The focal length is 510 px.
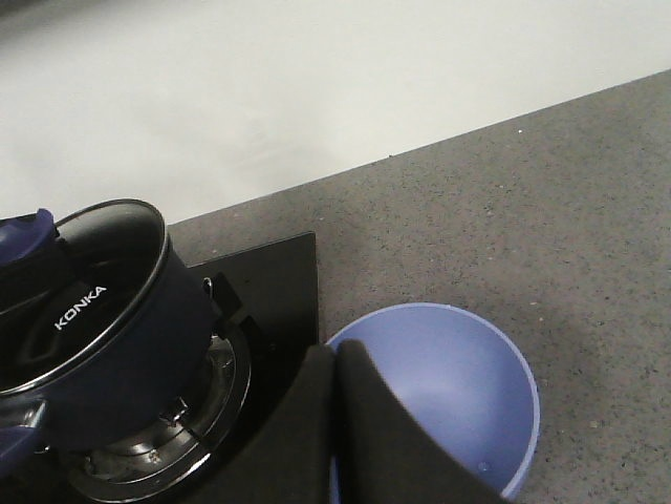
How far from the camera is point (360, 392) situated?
8.9 centimetres

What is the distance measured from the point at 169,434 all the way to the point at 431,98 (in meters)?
0.438

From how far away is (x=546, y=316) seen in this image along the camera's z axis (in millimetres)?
404

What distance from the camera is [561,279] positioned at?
425 millimetres

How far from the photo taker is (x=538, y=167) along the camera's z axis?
53.3cm

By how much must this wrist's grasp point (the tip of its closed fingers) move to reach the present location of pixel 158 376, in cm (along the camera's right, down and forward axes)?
(-12.5, 6.1, 23.8)

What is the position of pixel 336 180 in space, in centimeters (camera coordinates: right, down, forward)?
(-0.4, -7.5, 63.0)

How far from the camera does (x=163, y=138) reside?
58.7 cm

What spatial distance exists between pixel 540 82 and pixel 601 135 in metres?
0.103

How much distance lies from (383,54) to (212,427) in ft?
1.327

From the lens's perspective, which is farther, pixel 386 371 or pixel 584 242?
pixel 584 242

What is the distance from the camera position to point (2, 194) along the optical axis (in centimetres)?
61.0

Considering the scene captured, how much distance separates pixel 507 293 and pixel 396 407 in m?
0.371

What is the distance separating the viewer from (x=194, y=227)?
25.70 inches

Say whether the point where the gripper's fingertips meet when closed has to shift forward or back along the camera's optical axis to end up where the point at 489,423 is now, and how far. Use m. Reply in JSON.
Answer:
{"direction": "forward", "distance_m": 0.220}

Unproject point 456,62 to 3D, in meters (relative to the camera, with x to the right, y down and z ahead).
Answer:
(0.129, -0.197, 0.569)

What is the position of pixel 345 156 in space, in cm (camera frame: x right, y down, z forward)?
(0.7, -10.4, 63.1)

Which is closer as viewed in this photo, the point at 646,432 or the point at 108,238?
the point at 646,432

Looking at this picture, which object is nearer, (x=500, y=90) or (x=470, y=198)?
(x=470, y=198)

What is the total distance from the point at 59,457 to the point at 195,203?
0.318 meters

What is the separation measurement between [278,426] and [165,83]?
53.7cm

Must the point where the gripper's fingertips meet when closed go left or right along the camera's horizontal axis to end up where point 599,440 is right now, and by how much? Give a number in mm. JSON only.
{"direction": "right", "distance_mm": 164}

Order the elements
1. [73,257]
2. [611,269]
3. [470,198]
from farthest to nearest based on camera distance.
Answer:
[470,198] → [611,269] → [73,257]

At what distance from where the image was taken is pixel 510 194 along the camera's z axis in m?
0.517

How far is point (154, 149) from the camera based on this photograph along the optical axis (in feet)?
1.953

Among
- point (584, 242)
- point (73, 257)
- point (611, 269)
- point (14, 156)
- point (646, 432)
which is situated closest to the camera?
point (646, 432)

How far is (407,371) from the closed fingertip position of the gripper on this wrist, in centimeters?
28.5
